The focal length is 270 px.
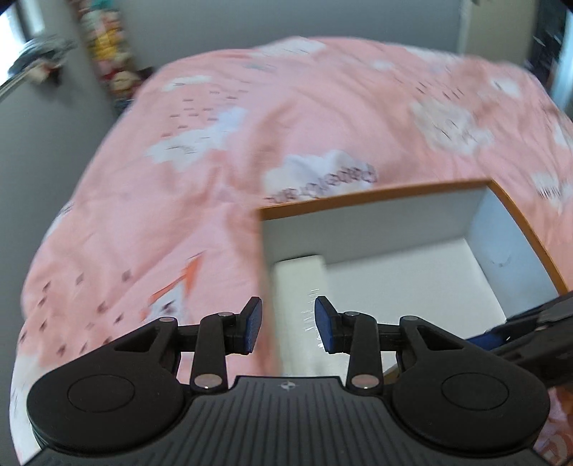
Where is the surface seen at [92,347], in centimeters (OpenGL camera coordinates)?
(-25.4, -14.1, -25.7)

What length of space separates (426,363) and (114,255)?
0.416 m

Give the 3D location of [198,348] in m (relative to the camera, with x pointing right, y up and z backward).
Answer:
(-0.028, -0.035, -0.077)

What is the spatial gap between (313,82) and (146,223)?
37.1cm

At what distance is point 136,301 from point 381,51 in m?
0.999

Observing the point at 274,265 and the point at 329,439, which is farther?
the point at 274,265

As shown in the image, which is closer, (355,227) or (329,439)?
(329,439)

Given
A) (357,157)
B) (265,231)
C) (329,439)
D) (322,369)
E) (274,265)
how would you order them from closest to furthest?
(329,439)
(322,369)
(265,231)
(274,265)
(357,157)

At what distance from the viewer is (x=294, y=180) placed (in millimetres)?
392

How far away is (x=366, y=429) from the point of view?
4.2cm

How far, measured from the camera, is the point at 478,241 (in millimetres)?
311

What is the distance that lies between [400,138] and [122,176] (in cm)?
51.3

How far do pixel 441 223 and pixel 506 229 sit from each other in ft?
0.303

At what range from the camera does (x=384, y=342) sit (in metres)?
0.091

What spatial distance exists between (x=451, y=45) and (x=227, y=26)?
159.9 cm

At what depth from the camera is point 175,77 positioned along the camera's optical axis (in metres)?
0.726

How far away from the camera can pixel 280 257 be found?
1.035ft

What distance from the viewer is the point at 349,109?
1.267 ft

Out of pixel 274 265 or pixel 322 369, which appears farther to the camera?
pixel 274 265

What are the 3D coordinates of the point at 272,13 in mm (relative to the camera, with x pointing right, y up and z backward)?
(-96, 1443, -1254)

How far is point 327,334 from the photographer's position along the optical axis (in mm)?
111

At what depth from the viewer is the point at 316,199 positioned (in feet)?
0.839

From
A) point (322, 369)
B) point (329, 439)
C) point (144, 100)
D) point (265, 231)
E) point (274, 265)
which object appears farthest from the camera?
point (144, 100)
